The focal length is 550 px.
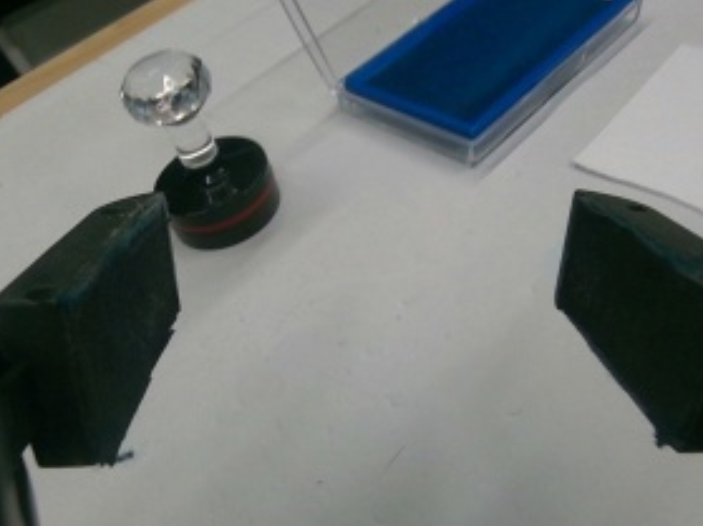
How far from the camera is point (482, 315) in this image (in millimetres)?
191

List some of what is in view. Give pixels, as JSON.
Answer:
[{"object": "clear knob handle", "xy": [170, 91]}]

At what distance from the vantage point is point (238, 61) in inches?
13.75

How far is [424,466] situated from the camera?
0.529 ft

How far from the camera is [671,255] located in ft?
0.272

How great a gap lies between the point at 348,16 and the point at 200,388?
26.8 centimetres

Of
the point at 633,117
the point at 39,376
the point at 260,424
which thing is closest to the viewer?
the point at 39,376

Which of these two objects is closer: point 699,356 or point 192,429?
point 699,356

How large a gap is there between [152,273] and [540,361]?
0.418 feet

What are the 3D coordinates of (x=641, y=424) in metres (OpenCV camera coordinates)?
(0.083, 0.046, 0.157)

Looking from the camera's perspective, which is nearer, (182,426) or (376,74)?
(182,426)

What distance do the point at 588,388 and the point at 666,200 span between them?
0.285ft

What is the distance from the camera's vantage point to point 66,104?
0.363 m

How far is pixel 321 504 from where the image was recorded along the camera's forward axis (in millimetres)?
160

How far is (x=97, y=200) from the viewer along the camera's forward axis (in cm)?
28.3

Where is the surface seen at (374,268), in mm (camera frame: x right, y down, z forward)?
(9, 2, 214)

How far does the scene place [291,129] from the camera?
11.32 inches

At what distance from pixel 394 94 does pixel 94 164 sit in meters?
0.174
